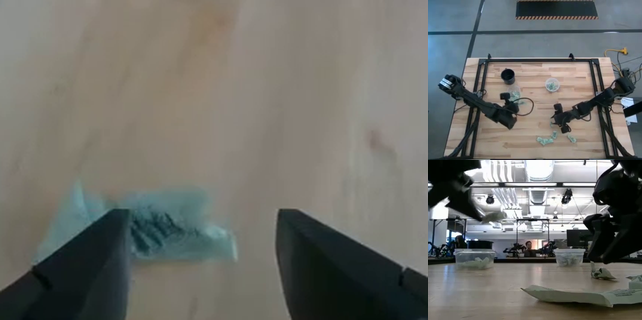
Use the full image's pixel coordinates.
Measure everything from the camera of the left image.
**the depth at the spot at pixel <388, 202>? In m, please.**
Looking through the camera, the spot at pixel <388, 202> is about 0.151 m away.

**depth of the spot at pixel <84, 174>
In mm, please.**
In this image, the depth of the spot at pixel <84, 174> is roughly 134 mm.

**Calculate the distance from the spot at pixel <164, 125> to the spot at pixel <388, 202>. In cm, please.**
Between the spot at pixel <164, 125> and the spot at pixel <388, 202>, the distance is 7.1 cm.

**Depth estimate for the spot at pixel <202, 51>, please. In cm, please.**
In camera coordinates, the spot at pixel <202, 51> has a depth of 15.8 cm.

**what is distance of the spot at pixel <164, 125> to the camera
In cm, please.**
The spot at pixel <164, 125> sits 14.5 cm from the camera.

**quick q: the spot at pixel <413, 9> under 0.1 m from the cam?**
nope

